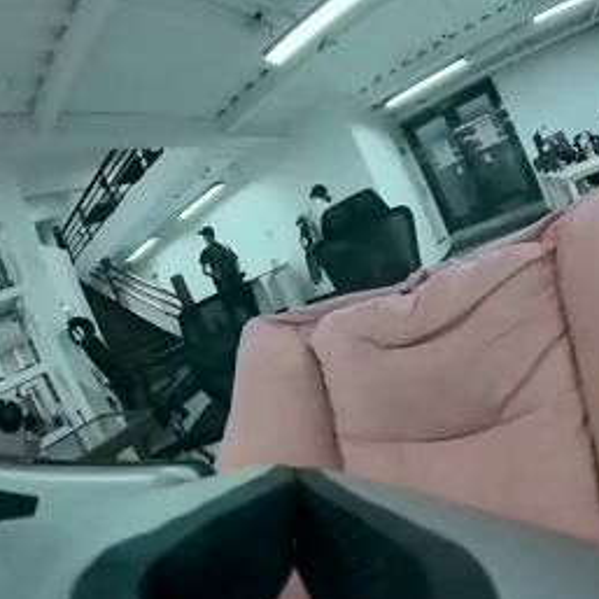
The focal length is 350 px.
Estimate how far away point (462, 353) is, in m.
0.437
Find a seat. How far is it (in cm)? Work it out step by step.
Position in the image: (371, 248)
Edge pixels: (319, 247), (415, 231)
Size in the image = sqrt((415 - 319)^2 + (247 - 231)^2) = 97 px
True size: about 51.0 cm
Distance = focal length * true size / size in the image = 350 * 51.0 / 97 = 184.0 cm
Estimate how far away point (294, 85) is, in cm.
396.1
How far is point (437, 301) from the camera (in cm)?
46.9
